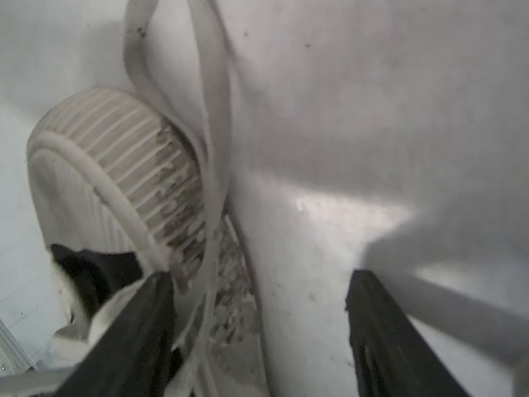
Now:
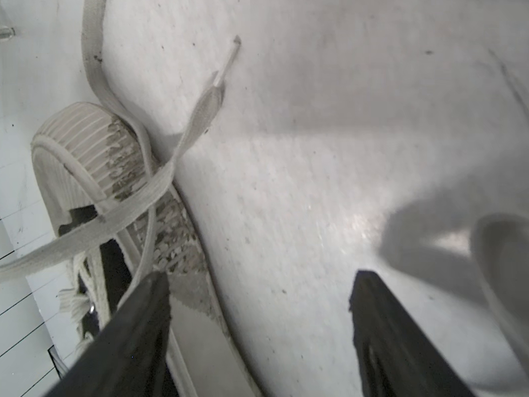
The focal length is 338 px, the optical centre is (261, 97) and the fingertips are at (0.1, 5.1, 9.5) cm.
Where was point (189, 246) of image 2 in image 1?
[246, 303]
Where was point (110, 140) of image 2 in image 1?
[160, 158]
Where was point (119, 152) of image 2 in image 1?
[172, 176]
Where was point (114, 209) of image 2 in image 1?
[169, 264]
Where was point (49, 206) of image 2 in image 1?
[45, 218]
